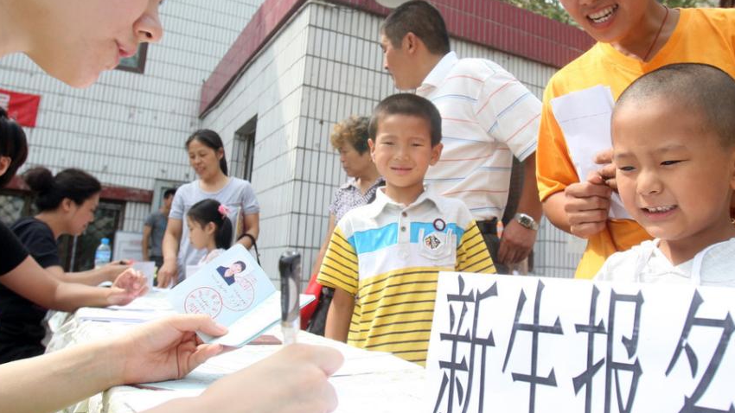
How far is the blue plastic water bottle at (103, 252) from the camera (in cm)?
459.8
